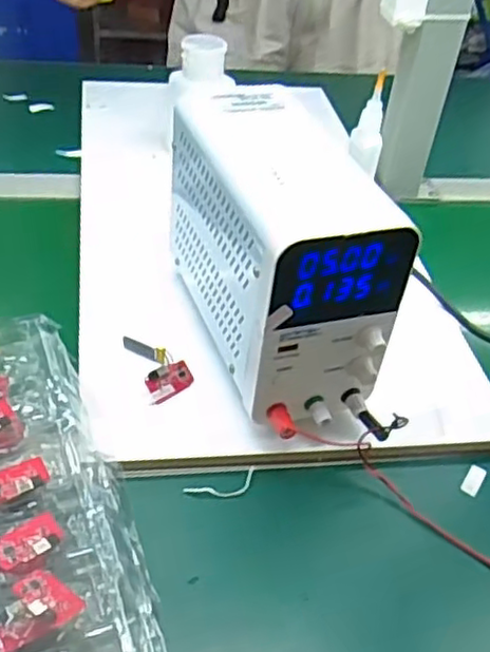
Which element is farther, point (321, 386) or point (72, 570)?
point (321, 386)

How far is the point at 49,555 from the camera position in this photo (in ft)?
1.19

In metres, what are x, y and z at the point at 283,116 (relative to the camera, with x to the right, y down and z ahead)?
(0.026, -0.141, 0.499)

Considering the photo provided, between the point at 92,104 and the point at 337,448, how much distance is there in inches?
22.50

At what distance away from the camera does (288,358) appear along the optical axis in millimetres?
434

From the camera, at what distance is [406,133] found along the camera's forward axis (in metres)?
0.72

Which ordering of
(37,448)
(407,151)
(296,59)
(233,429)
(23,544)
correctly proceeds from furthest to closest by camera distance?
(296,59) → (407,151) → (233,429) → (37,448) → (23,544)

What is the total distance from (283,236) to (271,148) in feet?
0.31

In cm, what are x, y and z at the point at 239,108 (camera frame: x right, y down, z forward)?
(-0.4, -14.6, 49.3)

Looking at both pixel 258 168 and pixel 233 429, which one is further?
pixel 233 429

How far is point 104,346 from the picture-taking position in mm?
510

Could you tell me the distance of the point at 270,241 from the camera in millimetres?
386

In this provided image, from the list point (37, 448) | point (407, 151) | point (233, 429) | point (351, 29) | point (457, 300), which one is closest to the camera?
point (37, 448)

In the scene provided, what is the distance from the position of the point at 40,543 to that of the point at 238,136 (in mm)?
275

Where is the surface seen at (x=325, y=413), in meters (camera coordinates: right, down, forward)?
(0.052, 0.057, 0.455)

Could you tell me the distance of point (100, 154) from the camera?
74.1cm

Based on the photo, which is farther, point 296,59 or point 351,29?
point 296,59

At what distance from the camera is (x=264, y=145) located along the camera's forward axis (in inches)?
17.88

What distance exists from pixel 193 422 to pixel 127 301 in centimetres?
12.6

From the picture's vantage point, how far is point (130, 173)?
2.322 feet

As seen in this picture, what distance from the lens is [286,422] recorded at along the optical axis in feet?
1.46

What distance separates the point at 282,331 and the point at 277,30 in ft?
2.77

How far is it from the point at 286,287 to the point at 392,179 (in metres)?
0.40
